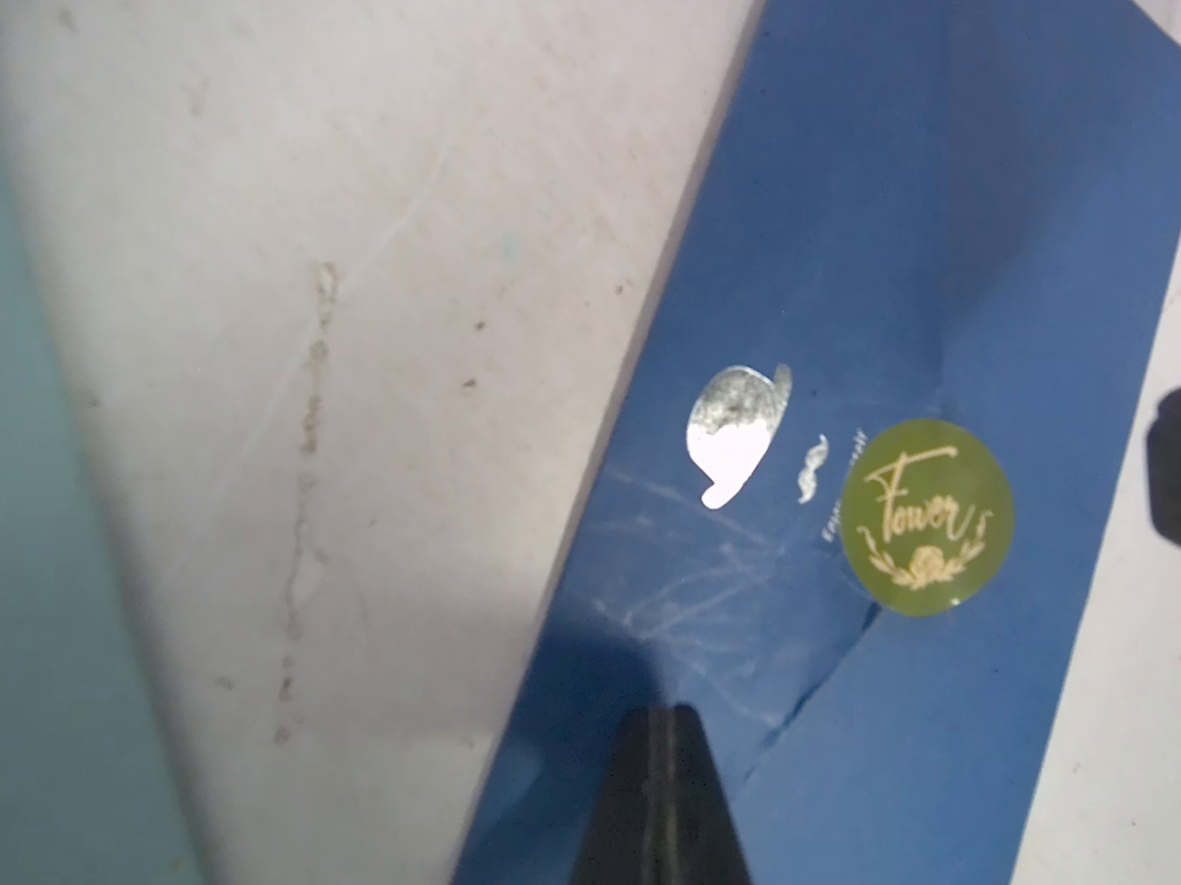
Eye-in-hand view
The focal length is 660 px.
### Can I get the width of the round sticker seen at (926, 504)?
approximately 3.2 cm

